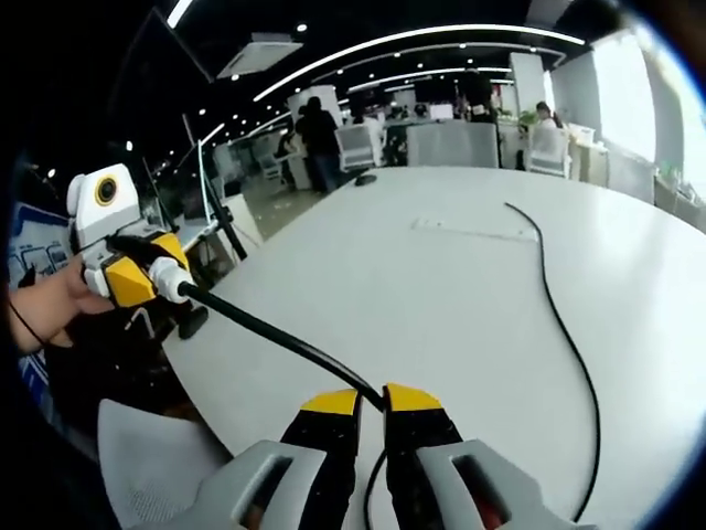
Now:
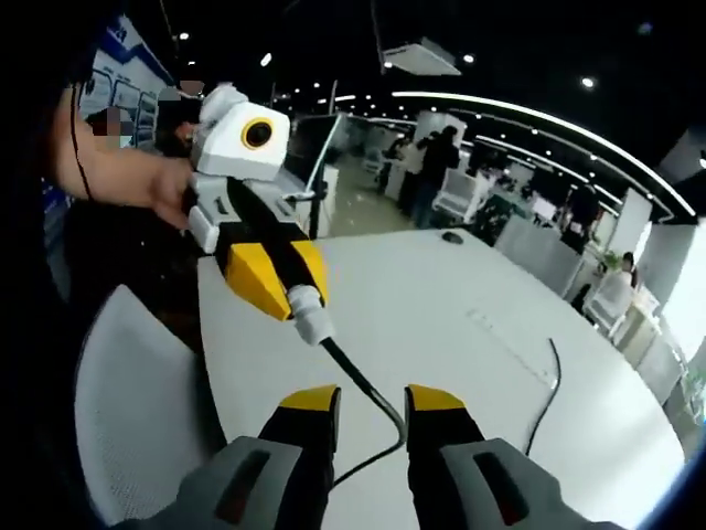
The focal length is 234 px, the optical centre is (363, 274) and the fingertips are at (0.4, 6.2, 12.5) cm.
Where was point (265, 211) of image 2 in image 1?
[133, 240]
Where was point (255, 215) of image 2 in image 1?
[124, 244]
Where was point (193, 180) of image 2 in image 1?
[82, 257]
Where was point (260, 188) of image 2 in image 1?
[130, 229]
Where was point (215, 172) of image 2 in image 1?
[93, 240]
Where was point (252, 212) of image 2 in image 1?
[122, 244]
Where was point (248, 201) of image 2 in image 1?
[120, 241]
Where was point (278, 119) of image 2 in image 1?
[116, 170]
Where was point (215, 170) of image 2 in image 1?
[92, 238]
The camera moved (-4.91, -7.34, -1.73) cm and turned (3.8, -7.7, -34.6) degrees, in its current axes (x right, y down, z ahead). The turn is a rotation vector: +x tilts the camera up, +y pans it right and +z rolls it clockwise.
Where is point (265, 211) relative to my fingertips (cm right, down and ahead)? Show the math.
Match in image 1: (133, 240)
Lens distortion: too large to triangulate
Depth ≈ 16.3 cm
Right of the camera ≈ -7.6 cm
Down from the camera ≈ -4.8 cm
Offset = (right, down, depth) − fingertips = (-7.6, -4.8, 16.3) − (0.4, 6.2, 12.5) = (-8.0, -11.0, 3.8) cm
If I closed now, would that point be between the fingertips? no
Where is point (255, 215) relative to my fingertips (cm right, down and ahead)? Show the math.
Match in image 1: (124, 244)
Lens distortion: too large to triangulate
Depth ≈ 16.3 cm
Right of the camera ≈ -8.4 cm
Down from the camera ≈ -4.5 cm
Offset = (right, down, depth) − fingertips = (-8.4, -4.5, 16.3) − (0.4, 6.2, 12.5) = (-8.8, -10.7, 3.8) cm
If I closed now, would that point be between the fingertips? no
